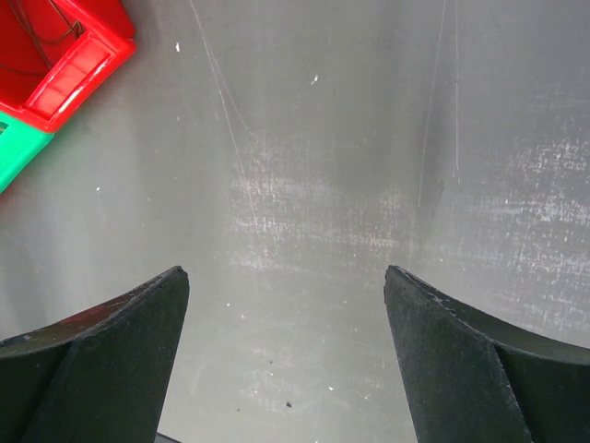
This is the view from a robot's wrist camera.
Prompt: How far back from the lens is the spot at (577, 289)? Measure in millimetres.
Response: Approx. 208mm

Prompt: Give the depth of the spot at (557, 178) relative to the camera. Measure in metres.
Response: Approx. 0.198m

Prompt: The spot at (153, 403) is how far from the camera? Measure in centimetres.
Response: Approx. 11.0cm

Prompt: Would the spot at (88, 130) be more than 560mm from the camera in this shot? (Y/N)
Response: N

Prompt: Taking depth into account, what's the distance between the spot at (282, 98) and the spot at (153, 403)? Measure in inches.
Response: Approx. 7.9in

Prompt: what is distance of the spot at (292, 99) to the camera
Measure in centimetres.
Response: Approx. 24.6cm

